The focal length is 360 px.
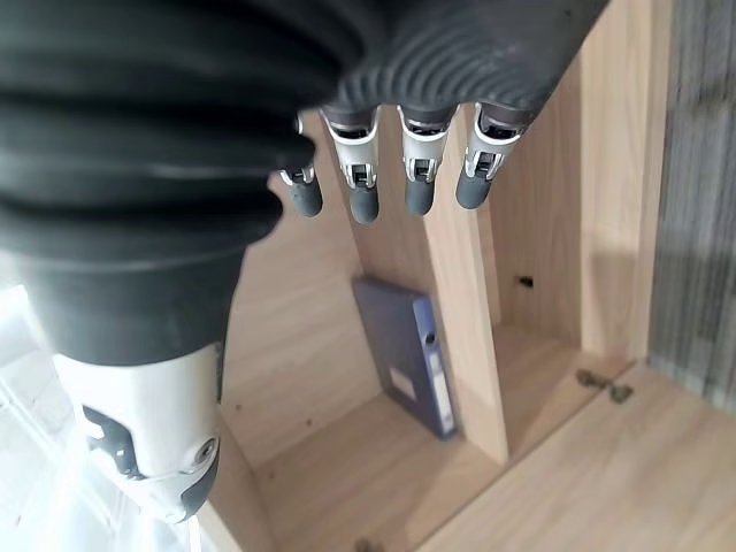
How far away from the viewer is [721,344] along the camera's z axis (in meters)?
0.655

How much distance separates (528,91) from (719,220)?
773mm

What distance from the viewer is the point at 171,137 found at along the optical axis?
0.044m

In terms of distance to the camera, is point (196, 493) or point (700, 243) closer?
point (196, 493)

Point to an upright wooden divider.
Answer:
(465,335)

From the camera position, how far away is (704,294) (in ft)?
2.138

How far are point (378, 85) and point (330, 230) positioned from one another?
0.646 meters

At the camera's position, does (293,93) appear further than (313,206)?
No

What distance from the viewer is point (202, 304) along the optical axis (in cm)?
6.1

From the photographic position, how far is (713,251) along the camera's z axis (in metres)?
0.616

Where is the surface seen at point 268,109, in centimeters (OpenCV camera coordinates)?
(-1.2, -2.8, 5.4)

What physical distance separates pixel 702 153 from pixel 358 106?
0.776 m

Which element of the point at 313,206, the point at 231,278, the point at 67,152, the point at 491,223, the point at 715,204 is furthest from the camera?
the point at 491,223

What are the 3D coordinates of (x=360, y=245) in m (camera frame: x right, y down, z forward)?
(0.020, -0.097, 0.724)

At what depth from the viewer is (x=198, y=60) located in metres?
0.042

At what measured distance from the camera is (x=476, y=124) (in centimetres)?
12.6

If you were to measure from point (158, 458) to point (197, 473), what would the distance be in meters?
0.012

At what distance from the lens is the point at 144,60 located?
0.039 metres
